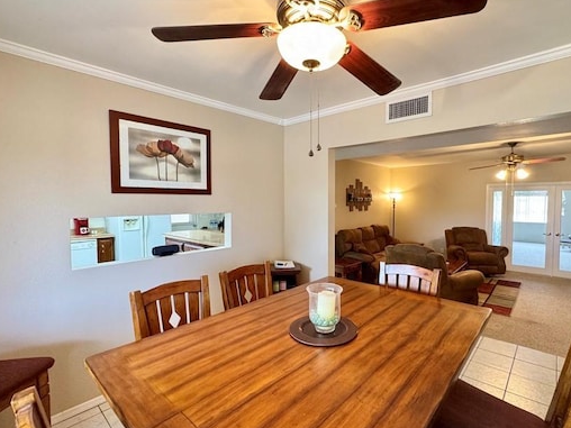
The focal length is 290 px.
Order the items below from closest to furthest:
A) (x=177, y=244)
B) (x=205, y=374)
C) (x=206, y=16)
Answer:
(x=205, y=374) → (x=206, y=16) → (x=177, y=244)

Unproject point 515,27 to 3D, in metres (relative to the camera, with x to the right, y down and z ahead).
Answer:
(1.31, -1.06, 1.54)

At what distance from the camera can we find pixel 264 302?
1.78 meters

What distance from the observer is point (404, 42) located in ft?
5.65

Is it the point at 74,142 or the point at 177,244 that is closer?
the point at 74,142

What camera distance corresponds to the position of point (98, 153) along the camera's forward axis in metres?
2.26

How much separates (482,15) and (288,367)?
1.97m

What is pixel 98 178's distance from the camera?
225 cm

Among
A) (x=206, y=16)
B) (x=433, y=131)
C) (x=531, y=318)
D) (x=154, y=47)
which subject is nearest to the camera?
(x=206, y=16)

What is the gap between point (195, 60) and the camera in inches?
80.7

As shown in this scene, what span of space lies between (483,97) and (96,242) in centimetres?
328

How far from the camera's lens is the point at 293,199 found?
3.44 metres

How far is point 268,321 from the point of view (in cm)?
151

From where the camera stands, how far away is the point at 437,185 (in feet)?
22.2

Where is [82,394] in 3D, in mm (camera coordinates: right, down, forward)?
(-1458, 1316, 2236)

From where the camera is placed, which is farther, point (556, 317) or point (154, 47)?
point (556, 317)

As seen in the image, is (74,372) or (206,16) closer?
(206,16)

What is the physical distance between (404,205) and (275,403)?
7277 millimetres

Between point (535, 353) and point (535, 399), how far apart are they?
2.84 feet

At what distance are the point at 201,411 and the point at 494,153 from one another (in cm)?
624

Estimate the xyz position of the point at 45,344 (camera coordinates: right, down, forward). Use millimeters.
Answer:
(-1586, 871, 2075)

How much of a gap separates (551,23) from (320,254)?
2501 millimetres

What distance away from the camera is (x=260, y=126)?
327 centimetres
